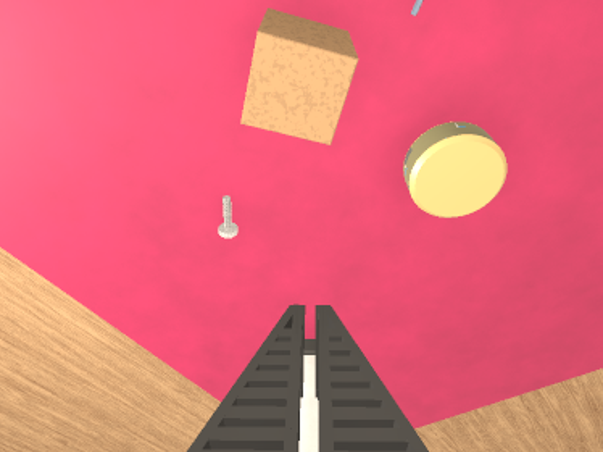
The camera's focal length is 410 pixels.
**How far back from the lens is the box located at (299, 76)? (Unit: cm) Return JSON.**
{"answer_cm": 25.6}

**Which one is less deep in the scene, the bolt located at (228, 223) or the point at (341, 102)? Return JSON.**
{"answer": "point at (341, 102)"}

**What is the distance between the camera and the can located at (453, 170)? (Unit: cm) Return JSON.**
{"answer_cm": 34.8}

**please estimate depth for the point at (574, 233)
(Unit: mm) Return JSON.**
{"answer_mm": 433}

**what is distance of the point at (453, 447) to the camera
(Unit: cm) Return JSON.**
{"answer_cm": 214.1}

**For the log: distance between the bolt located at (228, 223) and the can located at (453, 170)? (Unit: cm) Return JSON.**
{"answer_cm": 21.9}

